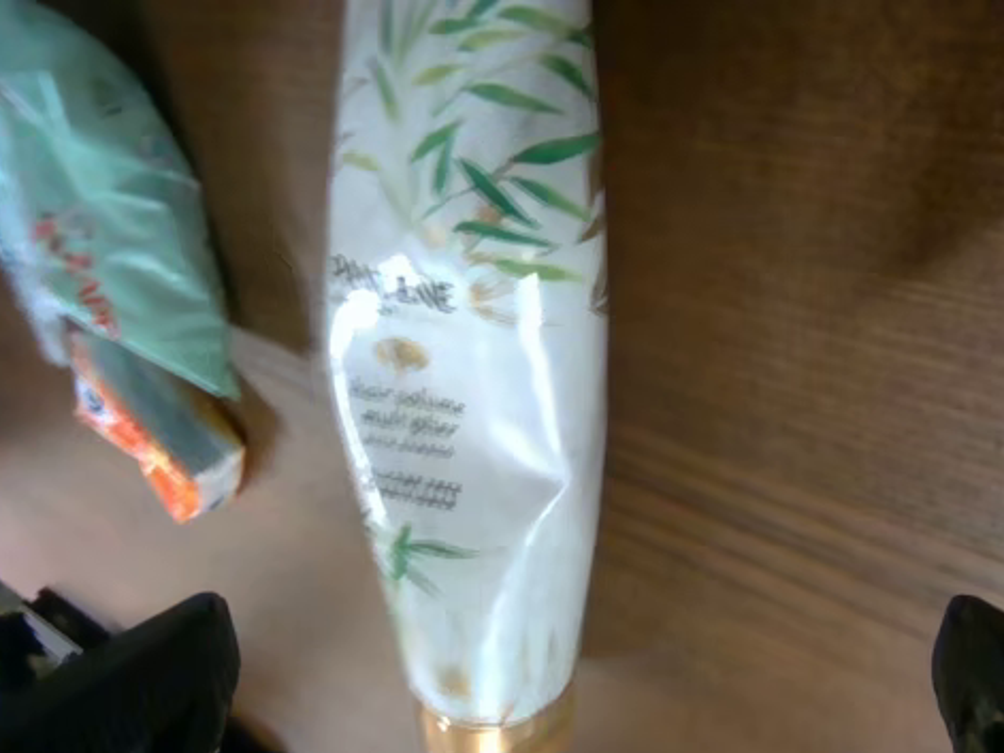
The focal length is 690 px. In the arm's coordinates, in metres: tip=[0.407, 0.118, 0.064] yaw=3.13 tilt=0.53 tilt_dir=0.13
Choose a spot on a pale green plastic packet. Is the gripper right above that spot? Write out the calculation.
Pale green plastic packet: pixel (62, 178)
Spot straight below the gripper: (743, 405)
Error right in the picture ~ -0.182 m
Error up in the picture ~ 0.035 m
Picture right, in the arm's axes = (cos(yaw), sin(yaw)) = (cos(3.13), sin(3.13)) = (-1.000, 0.012)
Picture up, in the arm's axes = (-sin(yaw), cos(yaw)) = (-0.012, -1.000)
Move = error right * picture right + error up * picture up = -0.182 * (-1.000, 0.012) + 0.035 * (-0.012, -1.000) = (0.182, -0.037) m
Goal = tip + move = (0.407, 0.118) + (0.182, -0.037) = (0.589, 0.081) m
Length of the move = sqrt(0.182**2 + (-0.037)**2) = 0.186 m
Lined up (within 0.02 m)? 0.186 >= 0.02, so no
